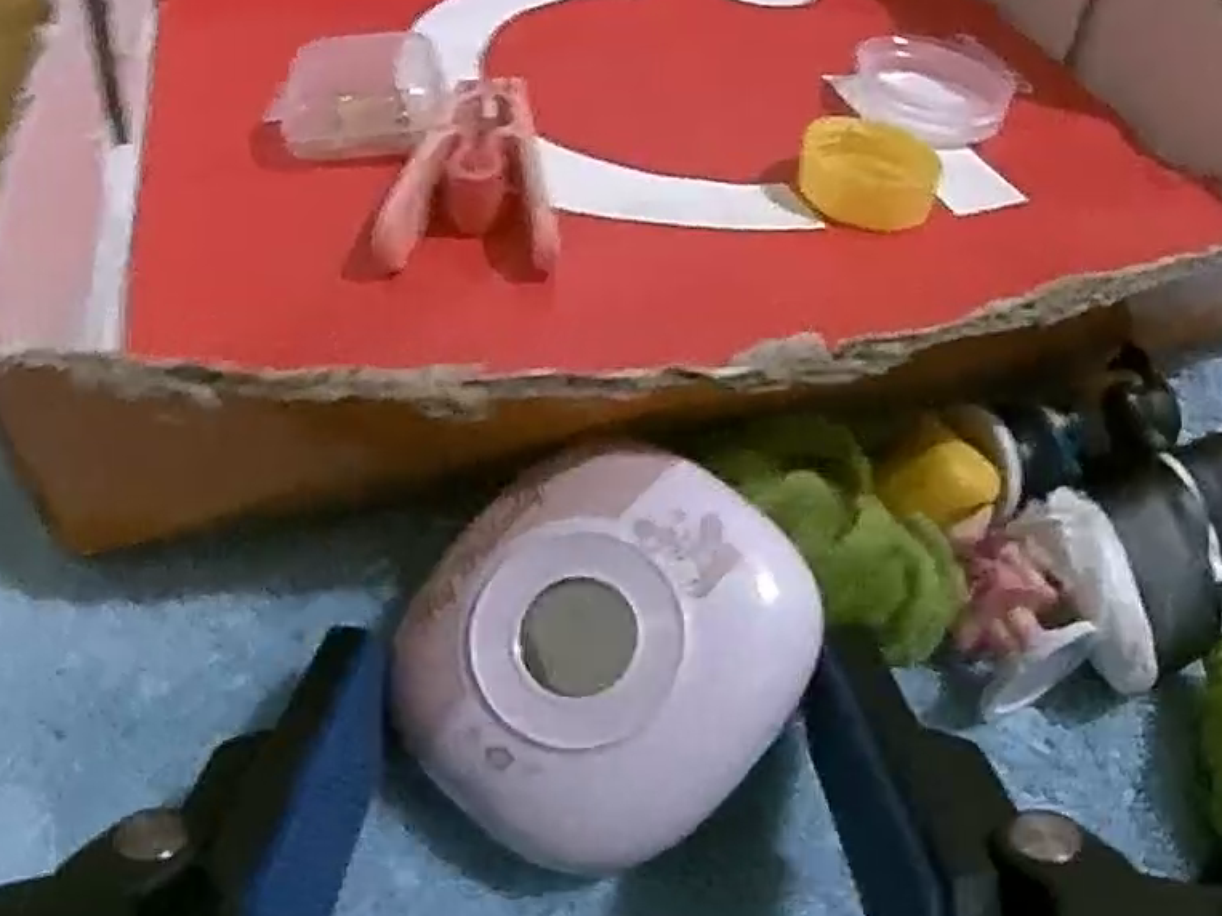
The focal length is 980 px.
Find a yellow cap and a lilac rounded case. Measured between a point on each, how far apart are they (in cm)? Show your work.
Yellow cap: at (868, 173), depth ≈ 19.7 cm
Lilac rounded case: at (612, 666), depth ≈ 10.5 cm
Difference across the image ≈ 9.5 cm
Depth difference = 19.7 − 10.5 = 9.2 cm
Distance = √(difference across the image² + depth difference²) = √(9.5² + 9.2²) = 13.2 cm
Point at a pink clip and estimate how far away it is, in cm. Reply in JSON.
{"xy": [476, 170], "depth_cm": 18.1}
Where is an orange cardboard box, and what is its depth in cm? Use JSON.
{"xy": [596, 394], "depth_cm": 11.0}
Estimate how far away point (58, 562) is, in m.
0.132
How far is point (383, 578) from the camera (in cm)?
13.7
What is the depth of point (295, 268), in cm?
17.3
